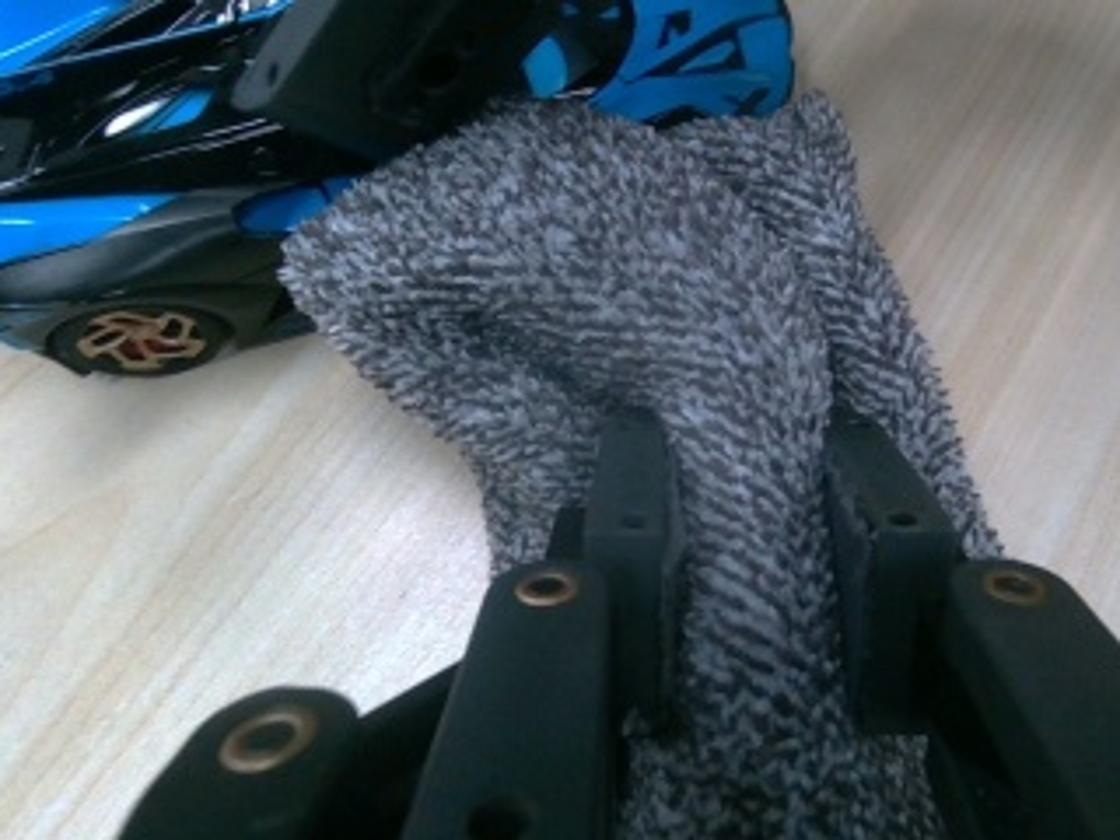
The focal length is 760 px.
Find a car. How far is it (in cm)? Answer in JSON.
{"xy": [152, 131], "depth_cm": 11.1}
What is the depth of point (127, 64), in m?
0.114
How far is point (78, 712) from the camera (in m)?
0.109
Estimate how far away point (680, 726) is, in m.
0.070
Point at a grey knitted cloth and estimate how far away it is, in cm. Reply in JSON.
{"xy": [586, 264], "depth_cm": 8.3}
